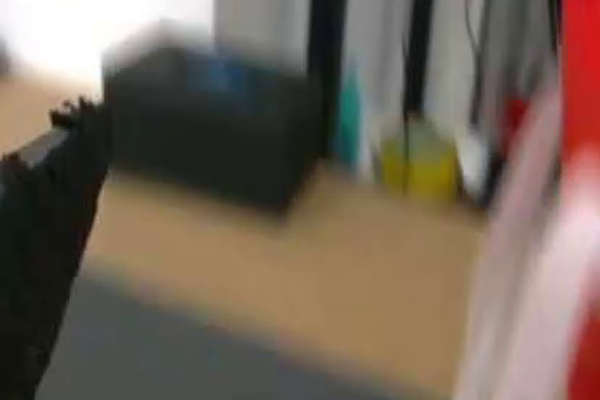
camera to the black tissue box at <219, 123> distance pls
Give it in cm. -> 68.7 cm
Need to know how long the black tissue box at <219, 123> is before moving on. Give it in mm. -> 217 mm
